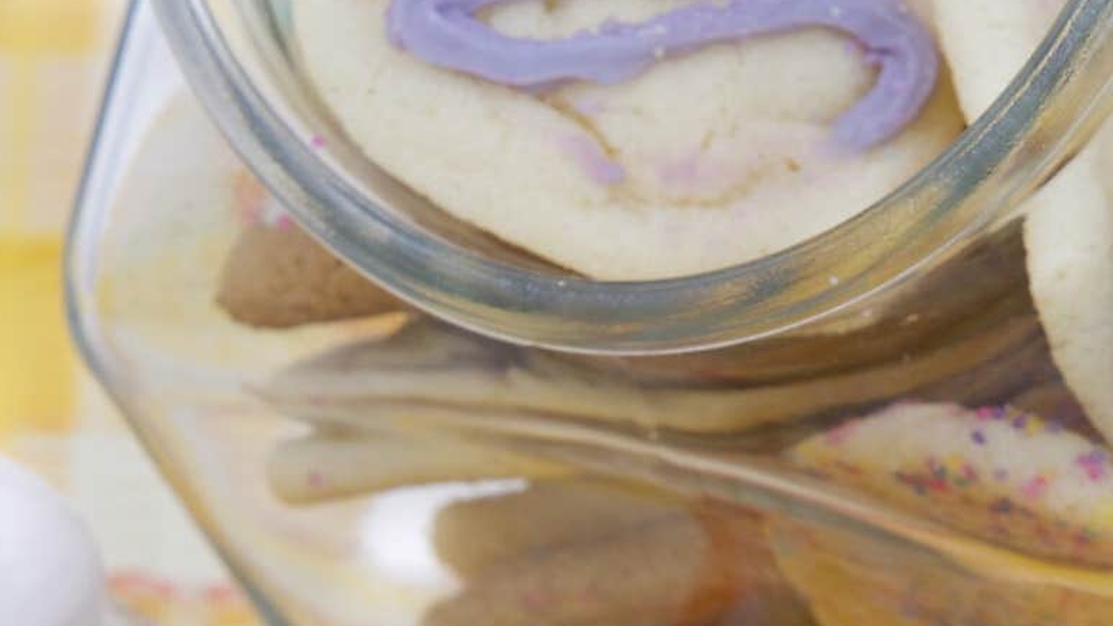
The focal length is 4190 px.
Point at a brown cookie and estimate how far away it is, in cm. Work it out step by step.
Location: (292, 281)
Opposite edges: (224, 265), (398, 305)
Apparent size = √((398 - 224)² + (305 - 265)²) = 179 px
Real size ≈ 2.2 cm
Depth = focal length × real size / apparent size = 4190 × 2.2 / 179 = 51.5 cm
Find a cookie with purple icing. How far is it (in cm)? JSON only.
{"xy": [628, 20], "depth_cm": 47.5}
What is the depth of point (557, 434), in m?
0.498
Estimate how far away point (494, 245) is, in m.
0.481
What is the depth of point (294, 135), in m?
0.481
